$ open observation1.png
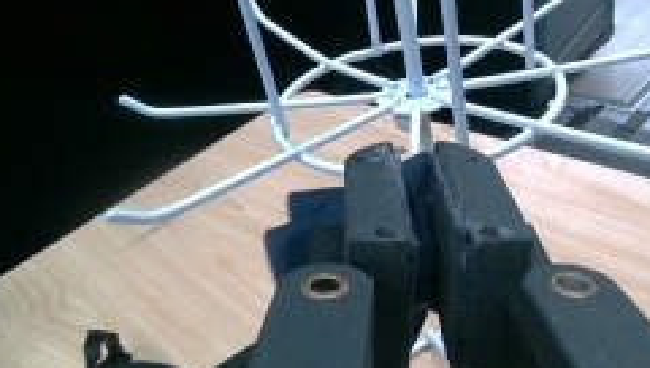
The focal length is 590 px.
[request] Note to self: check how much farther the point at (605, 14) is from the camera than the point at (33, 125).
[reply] 0.841 metres
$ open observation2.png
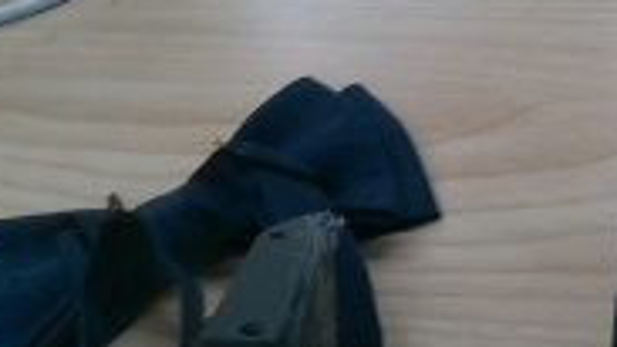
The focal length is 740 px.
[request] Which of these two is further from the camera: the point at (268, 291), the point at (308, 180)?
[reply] the point at (308, 180)
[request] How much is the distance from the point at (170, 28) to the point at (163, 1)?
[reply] 0.021 metres
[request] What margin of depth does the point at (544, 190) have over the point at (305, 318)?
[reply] 0.085 metres
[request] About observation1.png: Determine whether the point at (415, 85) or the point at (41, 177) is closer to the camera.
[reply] the point at (415, 85)
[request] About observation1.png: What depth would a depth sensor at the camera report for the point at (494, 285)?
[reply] 0.077 metres
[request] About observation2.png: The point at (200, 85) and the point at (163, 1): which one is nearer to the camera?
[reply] the point at (200, 85)
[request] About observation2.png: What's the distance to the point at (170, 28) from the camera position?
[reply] 0.264 metres
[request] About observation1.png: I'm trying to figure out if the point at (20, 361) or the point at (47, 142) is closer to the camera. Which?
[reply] the point at (20, 361)
